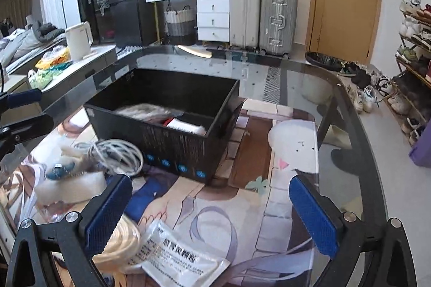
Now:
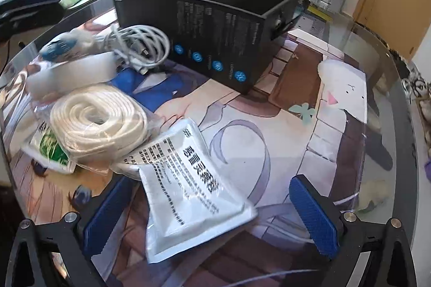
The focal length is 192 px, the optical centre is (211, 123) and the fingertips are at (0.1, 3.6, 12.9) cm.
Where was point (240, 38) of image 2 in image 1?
[194, 151]
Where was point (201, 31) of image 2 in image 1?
[164, 146]
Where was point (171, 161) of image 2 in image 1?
[158, 253]
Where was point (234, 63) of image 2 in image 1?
[194, 166]
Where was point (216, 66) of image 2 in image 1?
[182, 168]
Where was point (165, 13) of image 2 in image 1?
[133, 132]
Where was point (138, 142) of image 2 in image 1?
[136, 250]
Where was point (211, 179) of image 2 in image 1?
[189, 254]
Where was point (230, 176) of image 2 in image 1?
[208, 250]
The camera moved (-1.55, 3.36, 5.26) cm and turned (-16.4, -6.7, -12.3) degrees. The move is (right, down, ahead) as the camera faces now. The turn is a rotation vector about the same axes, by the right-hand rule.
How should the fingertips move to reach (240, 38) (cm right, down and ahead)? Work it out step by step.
In image 1: (194, 151)
Lens distortion: too large to triangulate
Depth by eye ≈ 12.5 cm
Right of the camera ≈ 2.1 cm
Down from the camera ≈ -6.0 cm
From the fingertips = (right, down, depth) − fingertips = (2.1, -6.0, 12.5) − (0.1, 3.6, 12.9) = (2.0, -9.6, -0.4) cm
Between the fingers? no
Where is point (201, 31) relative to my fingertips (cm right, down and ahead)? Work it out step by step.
In image 1: (164, 146)
Lens distortion: too large to triangulate
Depth by eye ≈ 13.9 cm
Right of the camera ≈ -0.7 cm
Down from the camera ≈ -7.3 cm
From the fingertips = (right, down, depth) − fingertips = (-0.7, -7.3, 13.9) − (0.1, 3.6, 12.9) = (-0.8, -10.9, 1.0) cm
Between the fingers? no
